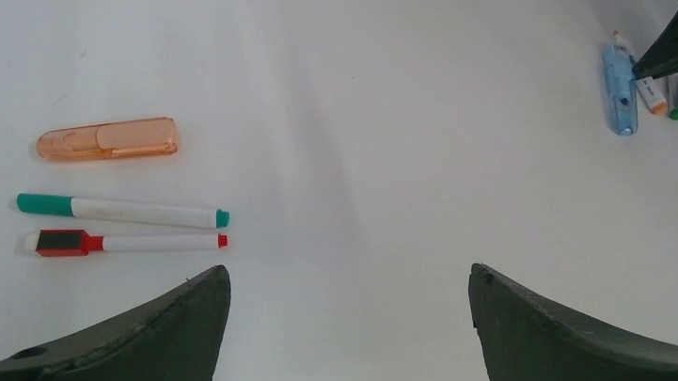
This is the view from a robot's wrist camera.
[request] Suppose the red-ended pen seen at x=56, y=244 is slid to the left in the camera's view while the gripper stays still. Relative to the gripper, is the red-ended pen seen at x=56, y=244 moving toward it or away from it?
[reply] Away from it
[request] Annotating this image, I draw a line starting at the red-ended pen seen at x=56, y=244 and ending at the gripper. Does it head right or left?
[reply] Right
